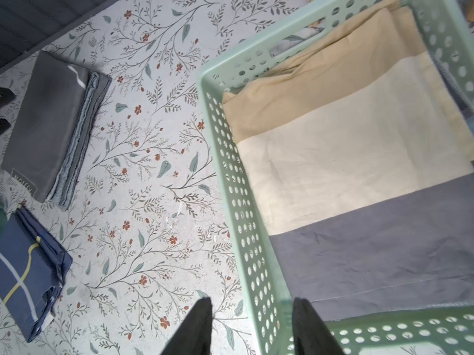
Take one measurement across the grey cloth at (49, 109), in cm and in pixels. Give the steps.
Physical size ≈ 26.4 cm
Edges: (24, 184), (66, 63)
Size in pixels = √((66 − 24)² + (184 − 63)²) = 128 px
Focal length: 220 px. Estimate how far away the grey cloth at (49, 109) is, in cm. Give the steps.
Distance = focal length × physical size / size in pixels = 220 × 26.4 / 128 = 45.4 cm
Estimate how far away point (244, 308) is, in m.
0.310
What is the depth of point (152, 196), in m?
0.378
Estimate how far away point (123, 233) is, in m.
0.390
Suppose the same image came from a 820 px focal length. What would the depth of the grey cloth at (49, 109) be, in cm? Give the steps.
Distance = focal length × physical size / size in pixels = 820 × 26.4 / 128 = 169.1 cm
